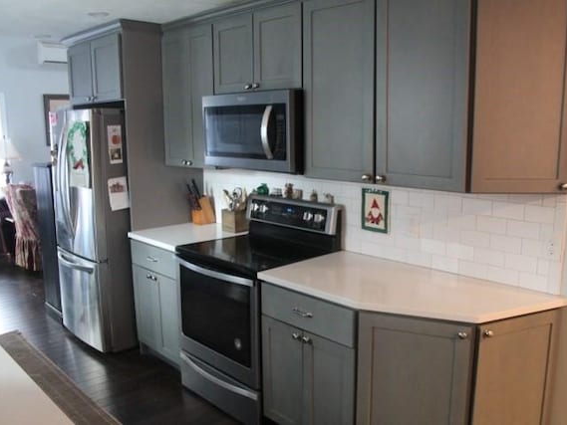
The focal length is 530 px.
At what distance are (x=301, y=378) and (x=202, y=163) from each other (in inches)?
61.4

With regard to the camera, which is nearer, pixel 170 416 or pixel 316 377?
pixel 316 377

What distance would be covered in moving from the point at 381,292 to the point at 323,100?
0.96 metres

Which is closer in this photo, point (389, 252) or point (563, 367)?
point (563, 367)

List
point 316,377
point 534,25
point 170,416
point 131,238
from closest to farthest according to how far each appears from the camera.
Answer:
point 534,25 < point 316,377 < point 170,416 < point 131,238

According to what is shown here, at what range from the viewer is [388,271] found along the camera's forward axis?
2563 mm

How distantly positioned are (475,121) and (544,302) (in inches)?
30.2

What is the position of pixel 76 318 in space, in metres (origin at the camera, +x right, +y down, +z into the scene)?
(-1.52, 0.78, 3.93)

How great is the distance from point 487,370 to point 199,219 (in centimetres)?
234

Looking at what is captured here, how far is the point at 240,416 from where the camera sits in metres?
2.81

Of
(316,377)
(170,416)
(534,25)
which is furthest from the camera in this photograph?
(170,416)

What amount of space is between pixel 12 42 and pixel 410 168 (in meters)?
6.02

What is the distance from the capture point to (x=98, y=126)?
346cm

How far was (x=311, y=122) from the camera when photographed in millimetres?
2640

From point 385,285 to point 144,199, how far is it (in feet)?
6.47

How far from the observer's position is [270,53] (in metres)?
2.79

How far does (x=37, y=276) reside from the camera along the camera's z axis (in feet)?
18.5

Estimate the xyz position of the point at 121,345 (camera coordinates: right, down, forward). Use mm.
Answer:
(-1135, 934, 3747)

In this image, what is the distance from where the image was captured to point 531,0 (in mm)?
1941

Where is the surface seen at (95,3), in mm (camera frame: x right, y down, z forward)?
(-1036, -1152, 2955)

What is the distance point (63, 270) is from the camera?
4.03 m

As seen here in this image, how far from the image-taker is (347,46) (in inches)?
94.9

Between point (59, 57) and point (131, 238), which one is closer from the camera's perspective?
point (131, 238)
